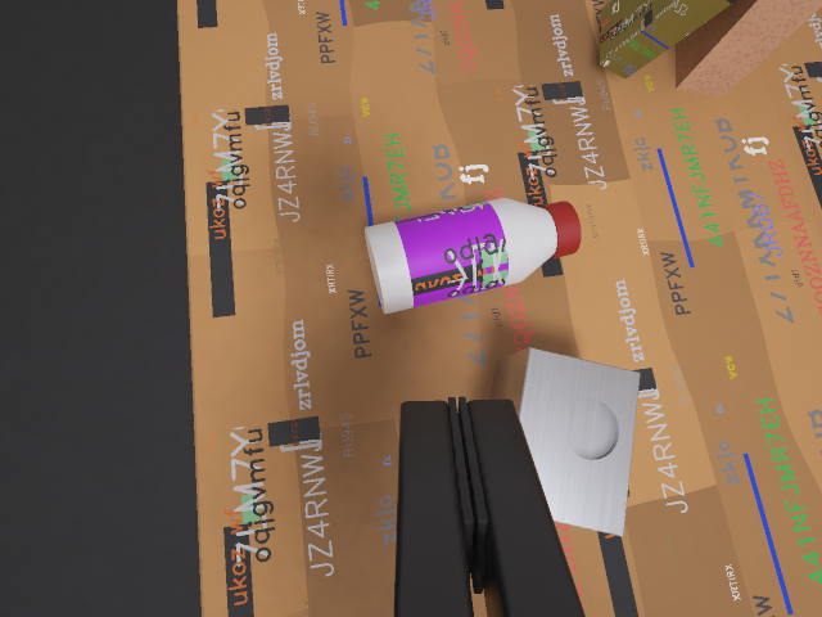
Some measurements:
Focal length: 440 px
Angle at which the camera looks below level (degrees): 77 deg
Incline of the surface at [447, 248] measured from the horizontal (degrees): 10 deg
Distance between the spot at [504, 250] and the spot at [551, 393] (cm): 7 centimetres
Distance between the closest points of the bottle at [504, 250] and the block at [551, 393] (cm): 4 centimetres
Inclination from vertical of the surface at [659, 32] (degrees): 0 deg
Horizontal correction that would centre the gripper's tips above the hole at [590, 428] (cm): 7 centimetres
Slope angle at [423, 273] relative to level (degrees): 32 deg
